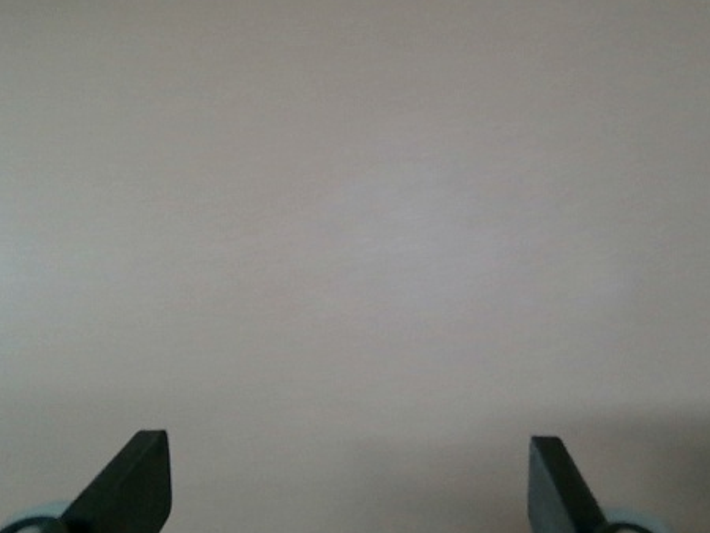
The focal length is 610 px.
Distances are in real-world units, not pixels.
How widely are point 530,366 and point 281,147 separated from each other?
0.508 feet

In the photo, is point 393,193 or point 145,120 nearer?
point 393,193

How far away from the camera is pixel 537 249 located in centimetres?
25.0

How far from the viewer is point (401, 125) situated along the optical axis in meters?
0.277

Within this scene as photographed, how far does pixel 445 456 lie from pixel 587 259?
10.0 cm

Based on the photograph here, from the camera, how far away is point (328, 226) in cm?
28.6

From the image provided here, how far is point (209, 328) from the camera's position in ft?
0.999

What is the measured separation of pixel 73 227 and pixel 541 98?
0.836 ft

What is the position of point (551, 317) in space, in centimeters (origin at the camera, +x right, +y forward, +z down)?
(8.0, 24.6, 2.1)

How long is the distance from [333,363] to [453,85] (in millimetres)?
136

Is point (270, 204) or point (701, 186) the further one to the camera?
point (270, 204)

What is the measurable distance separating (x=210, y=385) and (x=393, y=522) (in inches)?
4.19

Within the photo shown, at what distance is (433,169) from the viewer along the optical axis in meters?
0.270

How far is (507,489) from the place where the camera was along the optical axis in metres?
0.247

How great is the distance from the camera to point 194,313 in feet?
1.011

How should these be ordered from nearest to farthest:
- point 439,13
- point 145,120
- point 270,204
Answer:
point 439,13 < point 270,204 < point 145,120

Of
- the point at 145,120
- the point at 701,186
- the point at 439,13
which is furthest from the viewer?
the point at 145,120

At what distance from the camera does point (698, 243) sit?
22.8cm

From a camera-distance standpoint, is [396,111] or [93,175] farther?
[93,175]

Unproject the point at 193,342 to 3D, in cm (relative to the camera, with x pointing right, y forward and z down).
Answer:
(-7.9, 30.7, 3.7)

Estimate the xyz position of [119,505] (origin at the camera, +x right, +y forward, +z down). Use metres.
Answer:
(-0.047, 0.128, 0.048)

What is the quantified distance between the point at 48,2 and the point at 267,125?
0.178 m

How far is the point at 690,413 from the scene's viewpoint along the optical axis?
0.738 ft
